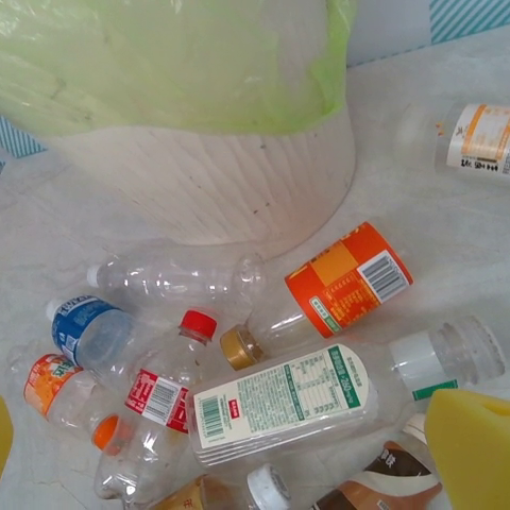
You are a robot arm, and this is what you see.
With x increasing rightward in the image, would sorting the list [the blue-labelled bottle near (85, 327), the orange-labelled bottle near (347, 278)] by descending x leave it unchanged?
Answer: No
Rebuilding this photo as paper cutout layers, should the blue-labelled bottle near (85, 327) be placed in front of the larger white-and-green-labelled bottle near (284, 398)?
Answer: No
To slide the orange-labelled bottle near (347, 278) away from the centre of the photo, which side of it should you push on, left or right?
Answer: Left
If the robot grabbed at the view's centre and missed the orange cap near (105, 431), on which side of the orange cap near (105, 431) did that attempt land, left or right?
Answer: Right
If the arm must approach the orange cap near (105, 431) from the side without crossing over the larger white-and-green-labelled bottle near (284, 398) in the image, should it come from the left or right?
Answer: Left
